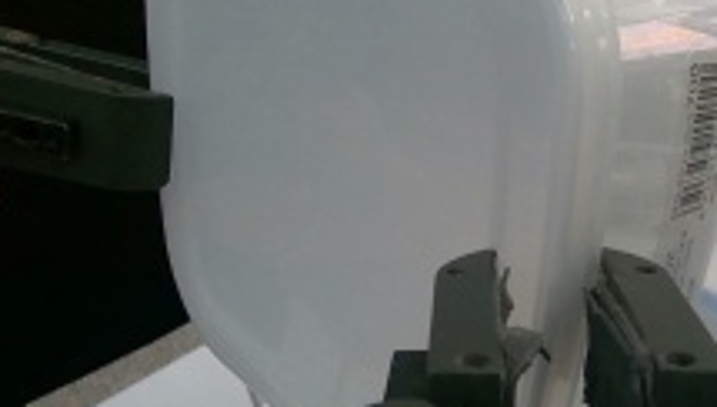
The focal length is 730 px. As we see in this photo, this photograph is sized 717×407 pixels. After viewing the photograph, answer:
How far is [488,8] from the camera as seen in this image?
10.2 centimetres

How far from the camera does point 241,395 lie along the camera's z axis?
1.847ft

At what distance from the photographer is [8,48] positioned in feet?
0.647

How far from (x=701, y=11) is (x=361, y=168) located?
6.8 centimetres

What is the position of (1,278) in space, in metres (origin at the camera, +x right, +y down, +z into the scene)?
(-0.567, 0.126, 1.275)

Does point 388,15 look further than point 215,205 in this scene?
No

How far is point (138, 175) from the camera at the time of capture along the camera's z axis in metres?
0.185

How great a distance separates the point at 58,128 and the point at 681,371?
0.151 meters

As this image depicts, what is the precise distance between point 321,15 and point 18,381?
4.598 feet

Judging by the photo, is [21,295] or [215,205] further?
[21,295]

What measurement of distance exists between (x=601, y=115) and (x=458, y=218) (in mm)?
35

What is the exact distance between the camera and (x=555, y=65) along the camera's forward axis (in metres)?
0.094

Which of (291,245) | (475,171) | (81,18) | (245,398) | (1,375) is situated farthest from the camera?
(1,375)

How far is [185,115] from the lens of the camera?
189 millimetres

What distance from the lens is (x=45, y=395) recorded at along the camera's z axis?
4.619 ft

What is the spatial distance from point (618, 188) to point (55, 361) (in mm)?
1443

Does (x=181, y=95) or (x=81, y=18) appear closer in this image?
(x=181, y=95)

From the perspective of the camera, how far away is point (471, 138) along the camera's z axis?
0.114 m

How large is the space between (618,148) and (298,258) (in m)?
0.089

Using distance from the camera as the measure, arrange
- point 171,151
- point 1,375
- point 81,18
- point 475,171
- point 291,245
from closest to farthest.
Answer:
1. point 475,171
2. point 291,245
3. point 171,151
4. point 81,18
5. point 1,375

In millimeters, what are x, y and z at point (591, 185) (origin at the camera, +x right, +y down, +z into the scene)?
(32, -3, 96)

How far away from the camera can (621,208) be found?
110 millimetres

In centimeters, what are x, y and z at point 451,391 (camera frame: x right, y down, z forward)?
(0.9, 1.9, 7.1)
